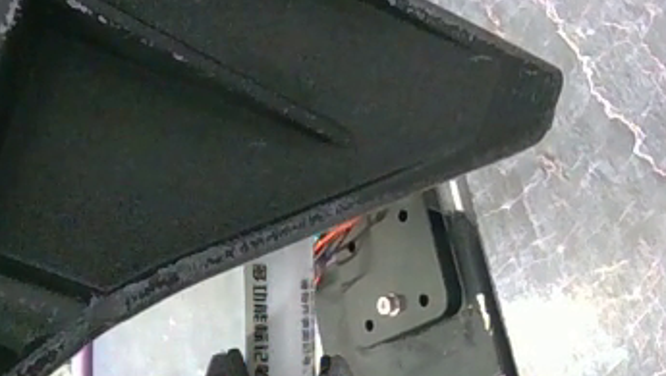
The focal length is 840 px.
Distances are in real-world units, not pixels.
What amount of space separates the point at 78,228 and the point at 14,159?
0.012 meters

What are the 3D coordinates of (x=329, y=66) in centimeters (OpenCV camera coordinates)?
(-0.1, -1.7, 12.3)

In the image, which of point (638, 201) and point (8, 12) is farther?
point (638, 201)

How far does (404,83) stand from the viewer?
12.7 centimetres

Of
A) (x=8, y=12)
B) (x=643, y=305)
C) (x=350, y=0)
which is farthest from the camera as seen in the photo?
(x=643, y=305)

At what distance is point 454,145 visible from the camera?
128 millimetres

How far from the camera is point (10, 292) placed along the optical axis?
101 millimetres

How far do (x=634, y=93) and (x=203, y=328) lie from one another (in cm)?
33.3

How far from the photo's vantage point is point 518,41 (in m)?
0.345

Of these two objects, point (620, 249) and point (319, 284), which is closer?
point (620, 249)

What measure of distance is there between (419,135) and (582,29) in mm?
215

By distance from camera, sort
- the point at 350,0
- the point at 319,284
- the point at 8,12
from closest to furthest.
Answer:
the point at 8,12, the point at 350,0, the point at 319,284

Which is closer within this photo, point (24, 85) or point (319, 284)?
point (24, 85)

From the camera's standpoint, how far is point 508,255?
0.341m

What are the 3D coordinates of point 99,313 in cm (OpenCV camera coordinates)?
(-3.0, 1.6, 10.3)

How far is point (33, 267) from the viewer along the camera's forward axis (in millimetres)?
109

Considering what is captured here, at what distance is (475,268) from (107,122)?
0.261 meters

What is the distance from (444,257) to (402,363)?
0.059 metres

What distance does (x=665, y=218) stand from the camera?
287 millimetres

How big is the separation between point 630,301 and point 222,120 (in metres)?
0.220

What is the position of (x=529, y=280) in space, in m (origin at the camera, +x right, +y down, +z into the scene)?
(0.078, 0.037, 0.332)

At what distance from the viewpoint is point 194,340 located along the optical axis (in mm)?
556

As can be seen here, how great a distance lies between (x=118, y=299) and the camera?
105 mm
